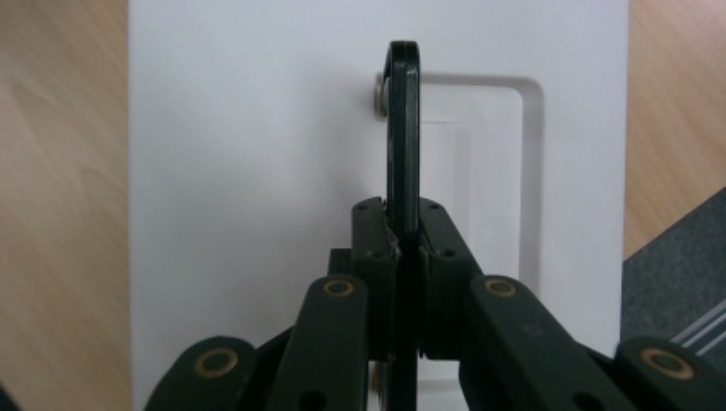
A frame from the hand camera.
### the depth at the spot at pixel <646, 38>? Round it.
About 24 centimeters

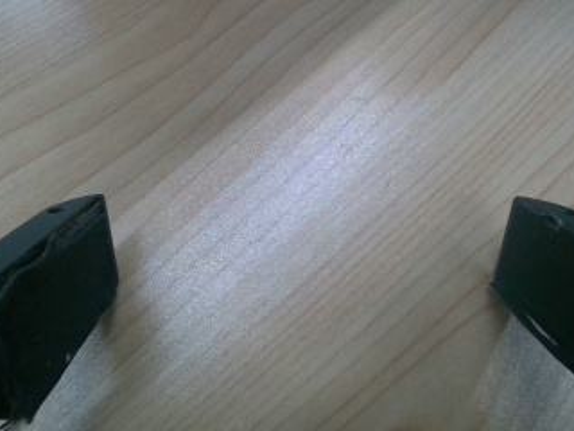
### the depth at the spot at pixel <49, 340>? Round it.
About 6 centimeters

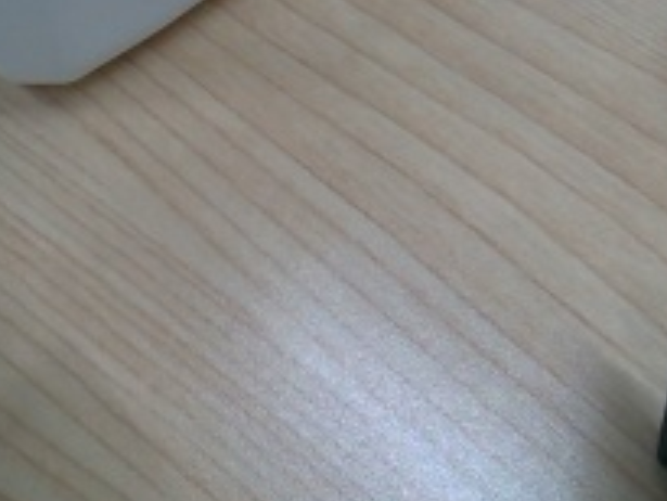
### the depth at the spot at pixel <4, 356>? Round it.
About 10 centimeters

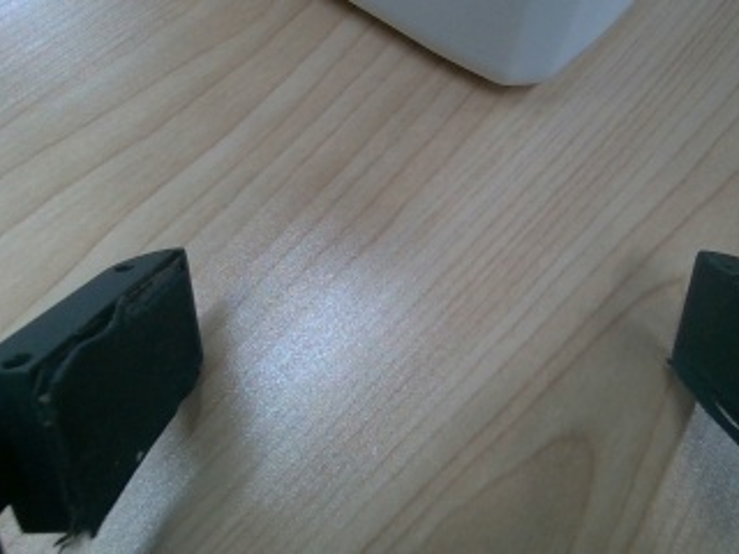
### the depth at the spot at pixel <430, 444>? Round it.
About 9 centimeters

